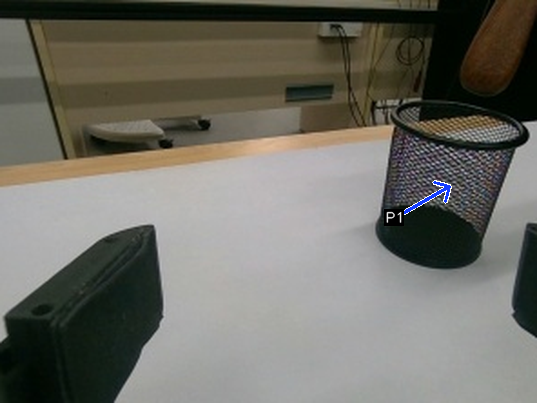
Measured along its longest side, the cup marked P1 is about one hundred twenty-four millimetres.
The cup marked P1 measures seventy-six millimetres across.
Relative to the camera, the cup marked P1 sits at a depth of two hundred fifty-four millimetres.
